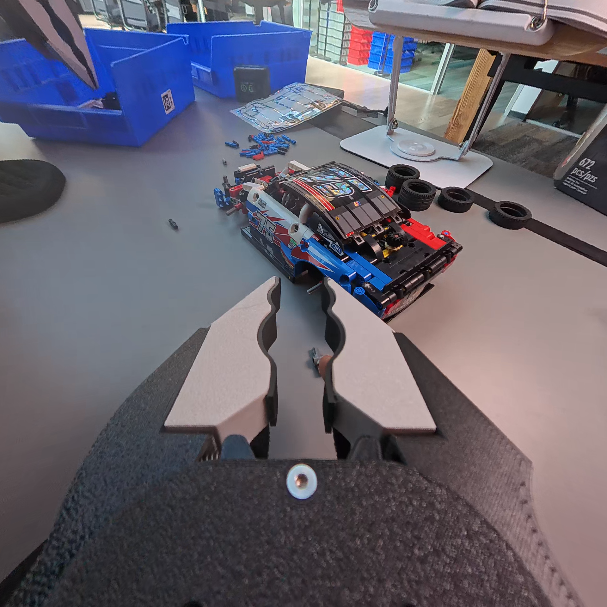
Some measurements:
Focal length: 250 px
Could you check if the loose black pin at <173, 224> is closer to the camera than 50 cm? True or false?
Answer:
True.
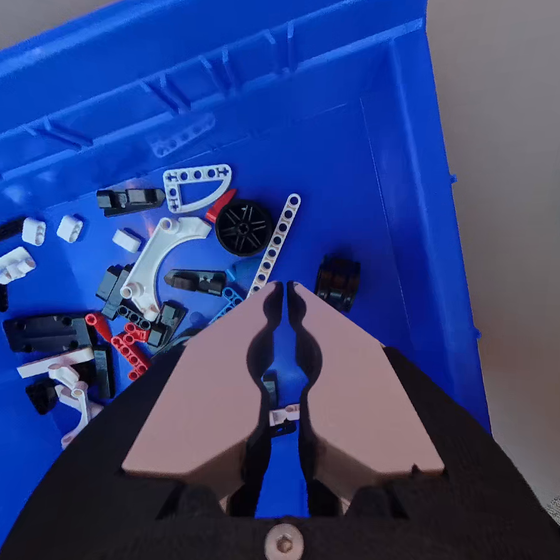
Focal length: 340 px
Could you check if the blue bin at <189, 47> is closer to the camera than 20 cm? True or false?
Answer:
True.
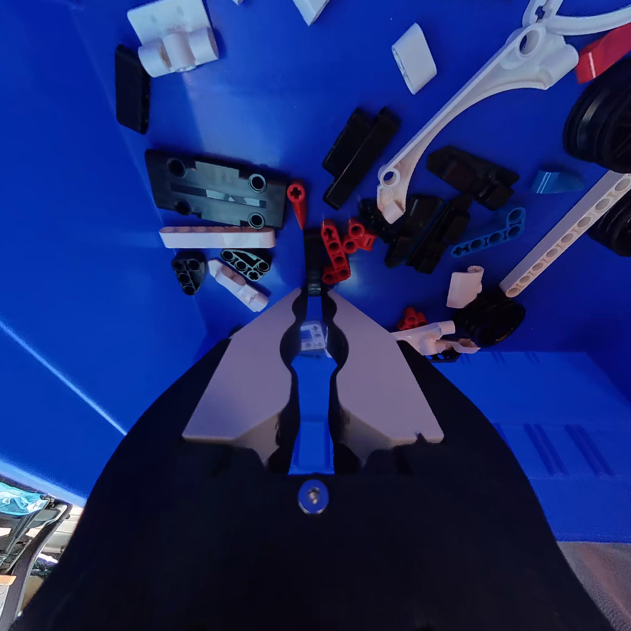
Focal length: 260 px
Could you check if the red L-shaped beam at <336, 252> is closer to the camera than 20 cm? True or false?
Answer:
True.
